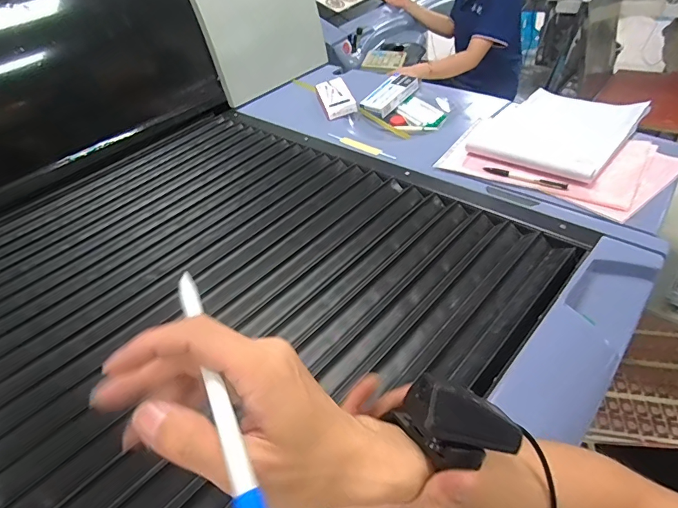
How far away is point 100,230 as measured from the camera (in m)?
0.789

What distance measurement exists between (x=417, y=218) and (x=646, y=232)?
1.033ft

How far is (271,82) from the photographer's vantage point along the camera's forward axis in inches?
45.04

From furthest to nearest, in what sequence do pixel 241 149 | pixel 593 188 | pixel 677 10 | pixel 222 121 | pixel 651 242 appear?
pixel 677 10 > pixel 222 121 > pixel 241 149 > pixel 593 188 > pixel 651 242

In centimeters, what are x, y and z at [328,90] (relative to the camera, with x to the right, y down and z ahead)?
(-2.7, -40.4, 101.5)

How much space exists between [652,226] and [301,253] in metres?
0.502

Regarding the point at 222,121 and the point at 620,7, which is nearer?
the point at 222,121

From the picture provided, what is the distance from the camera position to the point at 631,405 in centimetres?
80.6

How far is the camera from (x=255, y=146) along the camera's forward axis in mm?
941

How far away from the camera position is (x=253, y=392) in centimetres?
19.4

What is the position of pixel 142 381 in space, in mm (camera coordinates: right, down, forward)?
(-102, 67, 214)

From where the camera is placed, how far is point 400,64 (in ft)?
5.164

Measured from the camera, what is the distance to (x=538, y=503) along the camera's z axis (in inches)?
10.77

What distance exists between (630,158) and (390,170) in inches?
15.70

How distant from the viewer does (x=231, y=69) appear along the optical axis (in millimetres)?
1061

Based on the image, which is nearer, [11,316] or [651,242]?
[651,242]

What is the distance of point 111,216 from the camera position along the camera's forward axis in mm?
816

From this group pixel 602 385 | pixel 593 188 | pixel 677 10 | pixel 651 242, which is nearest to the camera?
pixel 602 385

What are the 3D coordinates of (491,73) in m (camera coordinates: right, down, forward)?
(0.621, -0.736, 1.671)

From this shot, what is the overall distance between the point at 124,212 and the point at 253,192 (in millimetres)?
265

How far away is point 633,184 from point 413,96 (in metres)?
0.532

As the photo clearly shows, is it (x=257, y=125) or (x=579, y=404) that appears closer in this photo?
(x=579, y=404)

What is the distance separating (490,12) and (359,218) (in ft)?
4.462
